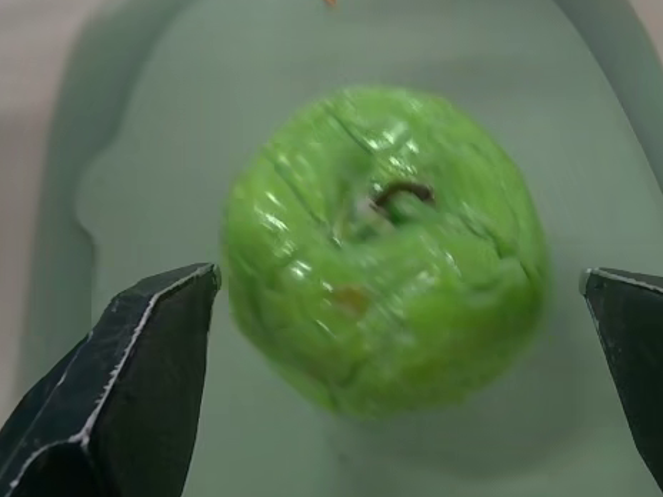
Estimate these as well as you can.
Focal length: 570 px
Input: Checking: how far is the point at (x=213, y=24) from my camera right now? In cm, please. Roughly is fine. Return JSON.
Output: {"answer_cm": 19}
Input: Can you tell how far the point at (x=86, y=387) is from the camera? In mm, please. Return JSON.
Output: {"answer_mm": 63}
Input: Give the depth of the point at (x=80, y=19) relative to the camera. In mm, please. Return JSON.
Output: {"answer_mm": 207}
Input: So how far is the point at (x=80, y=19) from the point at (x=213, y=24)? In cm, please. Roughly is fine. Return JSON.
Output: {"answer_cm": 5}
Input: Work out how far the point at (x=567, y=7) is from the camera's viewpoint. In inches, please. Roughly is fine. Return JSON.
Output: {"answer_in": 7}
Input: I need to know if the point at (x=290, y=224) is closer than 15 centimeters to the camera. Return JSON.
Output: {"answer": true}
